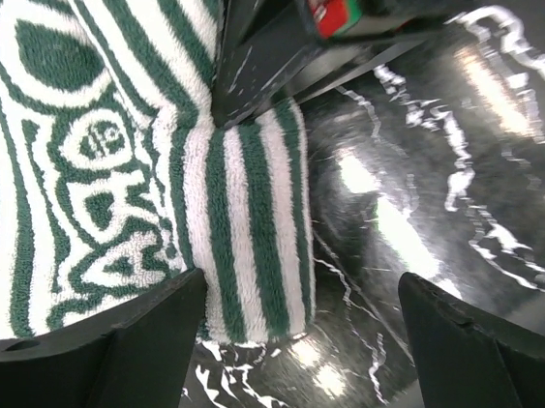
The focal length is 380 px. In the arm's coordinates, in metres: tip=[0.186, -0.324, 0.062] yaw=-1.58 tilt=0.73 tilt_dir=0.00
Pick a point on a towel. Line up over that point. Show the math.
Towel: at (123, 189)
Going straight down, the gripper lands at: (302, 277)
Error right in the image ~ -0.085 m
Error up in the image ~ 0.037 m
Image right, in the arm's axes = (cos(yaw), sin(yaw)) = (cos(-1.58), sin(-1.58)) = (-0.009, -1.000)
Image up, in the arm's axes = (-sin(yaw), cos(yaw)) = (1.000, -0.009)
Move = error right * image right + error up * image up = -0.085 * (-0.009, -1.000) + 0.037 * (1.000, -0.009) = (0.038, 0.085) m
New position = tip + move = (0.186, -0.324) + (0.038, 0.085) = (0.224, -0.239) m
Length of the move = sqrt(0.038**2 + 0.085**2) = 0.093 m
Lined up already (within 0.02 m)? 0.093 >= 0.02, so no
